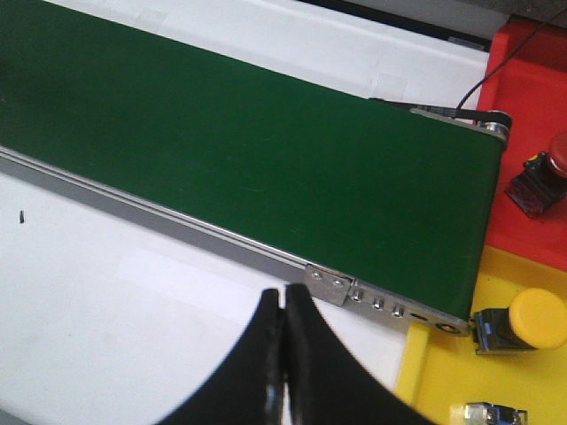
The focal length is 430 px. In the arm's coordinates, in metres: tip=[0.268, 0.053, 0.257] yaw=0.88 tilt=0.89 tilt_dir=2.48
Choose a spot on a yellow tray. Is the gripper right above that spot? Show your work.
Yellow tray: pixel (444, 375)
Spot straight below the gripper: (303, 398)
Gap right in the image ≈ 0.105 m
Gap up in the image ≈ 0.019 m
Image right, in the arm's axes = (cos(yaw), sin(yaw)) = (cos(0.88), sin(0.88)) = (0.637, 0.771)
Image up, in the arm's axes = (-sin(yaw), cos(yaw)) = (-0.771, 0.637)
Move = gap right * image right + gap up * image up = 0.105 * (0.637, 0.771) + 0.019 * (-0.771, 0.637) = (0.052, 0.093) m
Target = tip + move = (0.268, 0.053) + (0.052, 0.093) = (0.320, 0.146) m
Distance to move = sqrt(0.052^2 + 0.093^2) = 0.107 m
Lined up (within 0.02 m)? 0.107 >= 0.02, so no
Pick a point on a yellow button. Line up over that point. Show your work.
Yellow button: pixel (538, 312)
Spot straight below the gripper: (303, 398)
Gap right in the image ≈ 0.149 m
Gap up in the image ≈ 0.043 m
Image right, in the arm's axes = (cos(yaw), sin(yaw)) = (cos(0.88), sin(0.88)) = (0.637, 0.771)
Image up, in the arm's axes = (-sin(yaw), cos(yaw)) = (-0.771, 0.637)
Move = gap right * image right + gap up * image up = 0.149 * (0.637, 0.771) + 0.043 * (-0.771, 0.637) = (0.062, 0.142) m
Target = tip + move = (0.268, 0.053) + (0.062, 0.142) = (0.330, 0.195) m
Distance to move = sqrt(0.062^2 + 0.142^2) = 0.155 m
Lined up to begin with (within 0.02 m)? 0.155 >= 0.02, so no
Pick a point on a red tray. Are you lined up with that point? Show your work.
Red tray: pixel (528, 88)
Spot straight below the gripper: (303, 398)
Gap right in the image ≈ 0.242 m
Gap up in the image ≈ 0.285 m
Image right, in the arm's axes = (cos(yaw), sin(yaw)) = (cos(0.88), sin(0.88)) = (0.637, 0.771)
Image up, in the arm's axes = (-sin(yaw), cos(yaw)) = (-0.771, 0.637)
Move = gap right * image right + gap up * image up = 0.242 * (0.637, 0.771) + 0.285 * (-0.771, 0.637) = (-0.066, 0.368) m
Target = tip + move = (0.268, 0.053) + (-0.066, 0.368) = (0.202, 0.421) m
Distance to move = sqrt((-0.066)^2 + 0.368^2) = 0.374 m
Lined up (within 0.02 m)? 0.374 >= 0.02, so no
